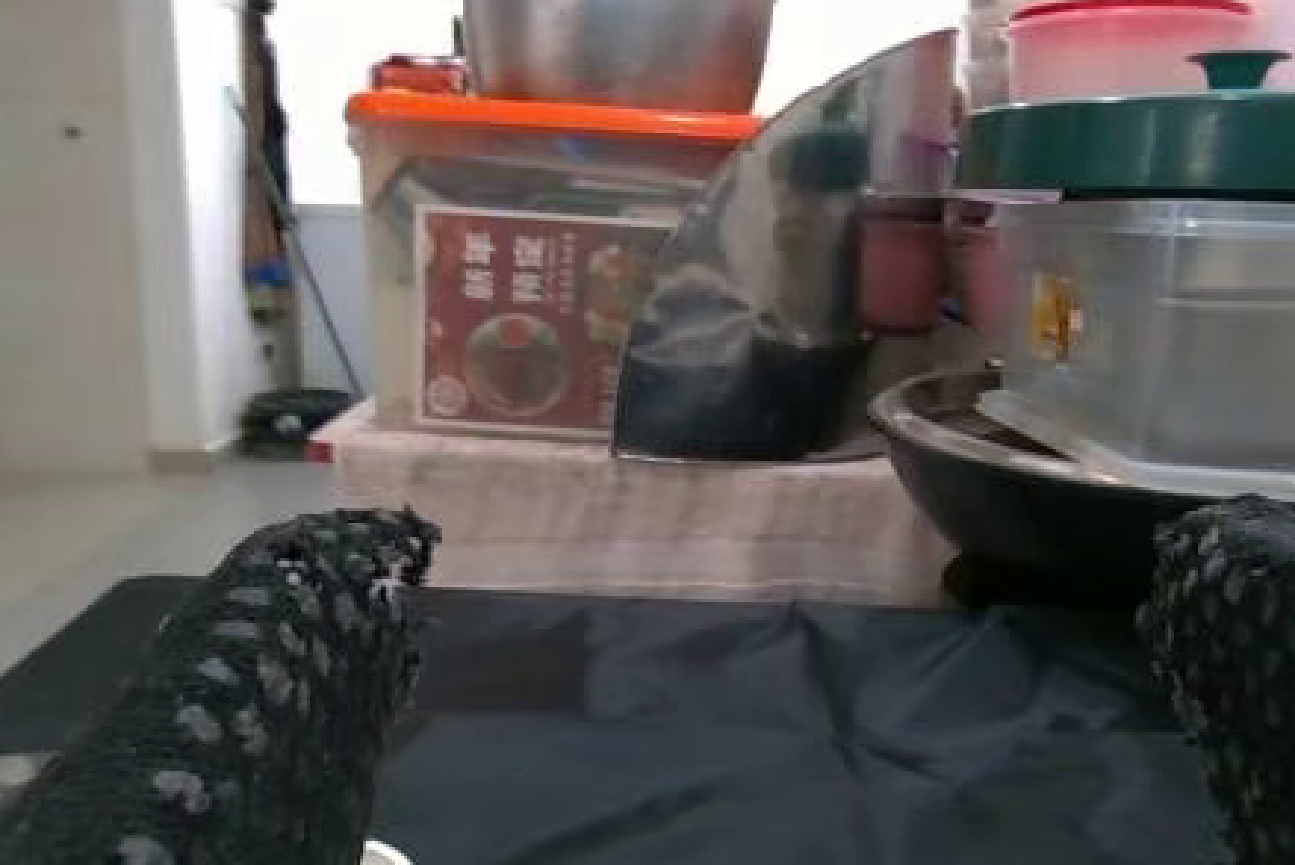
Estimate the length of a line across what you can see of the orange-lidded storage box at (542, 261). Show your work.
Real span ≈ 26.1 cm
Edges: (530, 433), (553, 106)
Span in pixels = sqrt((553 - 530)^2 + (433 - 106)^2) = 328 px
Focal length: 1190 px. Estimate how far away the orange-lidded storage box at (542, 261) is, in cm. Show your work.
Distance from the camera = focal length * real span / span in pixels = 1190 * 26.1 / 328 = 94.7 cm
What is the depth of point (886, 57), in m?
0.974
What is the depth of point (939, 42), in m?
1.008
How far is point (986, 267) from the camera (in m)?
0.961
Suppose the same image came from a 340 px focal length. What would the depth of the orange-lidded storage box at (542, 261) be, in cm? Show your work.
Distance from the camera = focal length * real span / span in pixels = 340 * 26.1 / 328 = 27.1 cm
